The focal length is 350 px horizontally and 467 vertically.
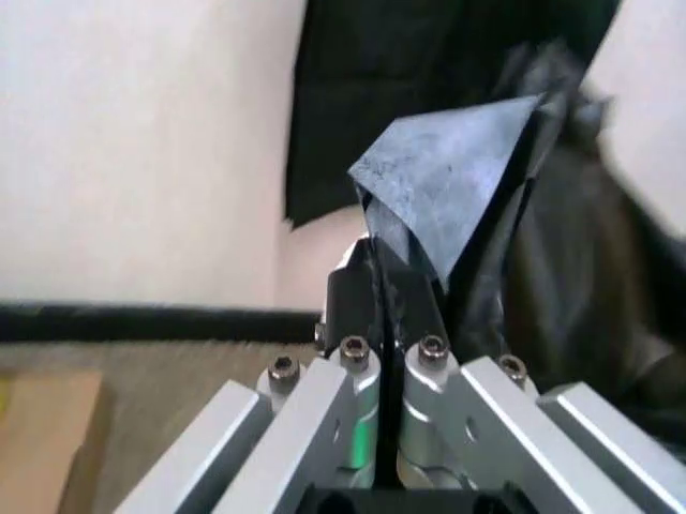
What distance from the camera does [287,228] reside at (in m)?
0.447

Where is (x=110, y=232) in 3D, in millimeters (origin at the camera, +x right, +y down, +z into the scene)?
(-268, -23, 395)

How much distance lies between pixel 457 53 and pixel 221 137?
0.248 m

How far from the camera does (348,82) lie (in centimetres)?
31.1

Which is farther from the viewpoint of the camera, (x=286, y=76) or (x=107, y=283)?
(x=107, y=283)

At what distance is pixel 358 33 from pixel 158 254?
0.306 meters

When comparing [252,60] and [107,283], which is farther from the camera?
[107,283]

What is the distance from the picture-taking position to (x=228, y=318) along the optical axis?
0.496 metres

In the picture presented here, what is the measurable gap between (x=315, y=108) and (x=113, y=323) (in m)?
0.357

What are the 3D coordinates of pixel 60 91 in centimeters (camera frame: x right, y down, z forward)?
(-26.0, -11.6, 31.3)

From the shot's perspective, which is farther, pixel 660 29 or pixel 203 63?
pixel 660 29

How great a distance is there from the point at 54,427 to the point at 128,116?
24.3 cm

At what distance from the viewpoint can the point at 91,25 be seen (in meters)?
0.294

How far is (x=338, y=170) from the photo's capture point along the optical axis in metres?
0.355

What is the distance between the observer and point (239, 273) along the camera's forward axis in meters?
0.466

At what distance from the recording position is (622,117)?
464 millimetres

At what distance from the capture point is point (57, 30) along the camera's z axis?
0.291 m

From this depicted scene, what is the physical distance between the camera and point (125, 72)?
0.317m

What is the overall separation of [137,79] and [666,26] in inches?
23.05

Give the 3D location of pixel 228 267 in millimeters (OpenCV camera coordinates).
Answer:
(-151, 7, 456)

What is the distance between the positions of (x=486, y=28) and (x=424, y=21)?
2.49 inches
